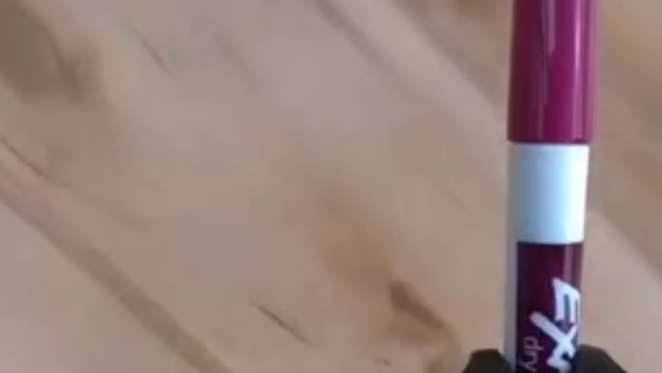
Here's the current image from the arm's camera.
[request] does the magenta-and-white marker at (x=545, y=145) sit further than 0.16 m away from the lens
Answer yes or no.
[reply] no
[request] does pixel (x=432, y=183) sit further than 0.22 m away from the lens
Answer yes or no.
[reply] no
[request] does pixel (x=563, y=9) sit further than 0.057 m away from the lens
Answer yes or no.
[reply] yes
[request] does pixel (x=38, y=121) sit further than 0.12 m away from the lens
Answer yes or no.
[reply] yes
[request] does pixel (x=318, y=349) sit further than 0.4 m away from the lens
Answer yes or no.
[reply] no
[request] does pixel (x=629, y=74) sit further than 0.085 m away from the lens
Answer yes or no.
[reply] yes
